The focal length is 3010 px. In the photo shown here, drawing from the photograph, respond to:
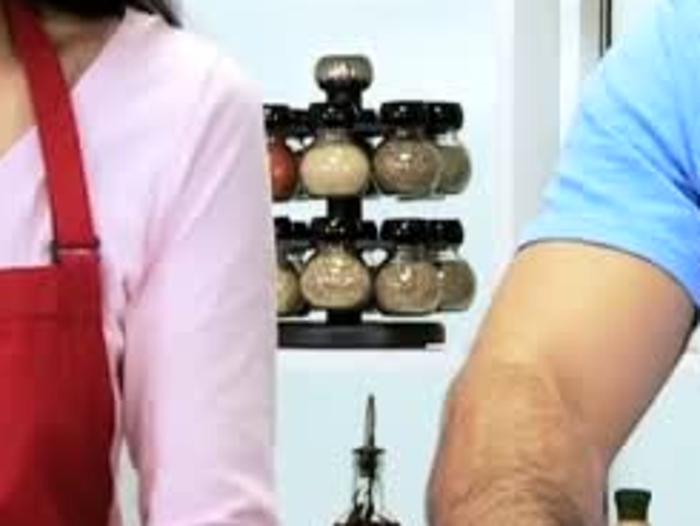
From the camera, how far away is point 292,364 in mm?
3126

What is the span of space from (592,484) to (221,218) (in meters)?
0.35

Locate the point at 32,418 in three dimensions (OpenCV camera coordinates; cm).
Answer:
(-20, 10, 188)

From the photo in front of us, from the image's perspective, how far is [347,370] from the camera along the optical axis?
10.3ft

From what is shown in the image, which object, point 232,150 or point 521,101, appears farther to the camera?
point 521,101

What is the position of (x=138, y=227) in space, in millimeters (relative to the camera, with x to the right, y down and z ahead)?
(-135, -23, 1921)

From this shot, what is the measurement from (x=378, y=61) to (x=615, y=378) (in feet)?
5.56

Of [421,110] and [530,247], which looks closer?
[530,247]

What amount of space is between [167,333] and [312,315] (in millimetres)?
1320

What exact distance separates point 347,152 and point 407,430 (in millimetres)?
516

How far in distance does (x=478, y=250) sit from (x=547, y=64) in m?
0.28

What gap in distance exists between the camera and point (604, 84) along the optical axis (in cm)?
193

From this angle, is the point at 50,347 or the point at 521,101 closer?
the point at 50,347

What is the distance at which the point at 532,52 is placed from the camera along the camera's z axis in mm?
3185

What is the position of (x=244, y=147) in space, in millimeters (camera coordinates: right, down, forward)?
(-69, -76, 1966)

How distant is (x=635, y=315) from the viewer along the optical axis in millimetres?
1827

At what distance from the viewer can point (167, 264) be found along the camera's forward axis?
6.28 ft

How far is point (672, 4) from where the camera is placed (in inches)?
76.4

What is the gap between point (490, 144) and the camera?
3362mm

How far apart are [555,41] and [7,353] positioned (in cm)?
156

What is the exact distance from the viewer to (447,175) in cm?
313
